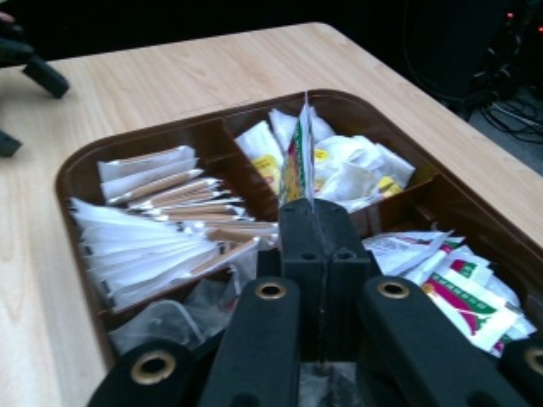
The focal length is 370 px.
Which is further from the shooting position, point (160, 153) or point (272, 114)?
point (272, 114)

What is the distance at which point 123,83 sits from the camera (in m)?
0.416

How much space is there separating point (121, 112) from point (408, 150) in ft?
0.929

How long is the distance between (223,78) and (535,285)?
1.219ft

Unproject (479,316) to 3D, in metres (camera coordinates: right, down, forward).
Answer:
(0.120, 0.065, 0.209)

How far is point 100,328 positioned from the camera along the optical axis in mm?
176

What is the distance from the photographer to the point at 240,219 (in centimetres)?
24.7

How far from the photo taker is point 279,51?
0.504 metres

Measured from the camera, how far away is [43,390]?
0.209 metres

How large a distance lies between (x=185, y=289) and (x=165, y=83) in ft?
0.976

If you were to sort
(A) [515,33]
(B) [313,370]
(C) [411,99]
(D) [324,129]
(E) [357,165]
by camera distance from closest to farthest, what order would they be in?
1. (B) [313,370]
2. (E) [357,165]
3. (D) [324,129]
4. (C) [411,99]
5. (A) [515,33]

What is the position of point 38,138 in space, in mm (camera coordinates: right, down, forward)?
(-216, -61, 344)

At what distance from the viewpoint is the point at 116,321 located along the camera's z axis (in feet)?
0.610

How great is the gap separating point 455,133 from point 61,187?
0.396 m

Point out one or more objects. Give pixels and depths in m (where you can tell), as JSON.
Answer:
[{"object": "tray", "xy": [73, 173], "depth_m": 0.244}, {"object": "thin green-and-red packet", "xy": [297, 158]}]

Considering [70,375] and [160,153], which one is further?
[160,153]

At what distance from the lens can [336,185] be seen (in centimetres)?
27.5

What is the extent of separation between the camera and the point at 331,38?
0.550 meters
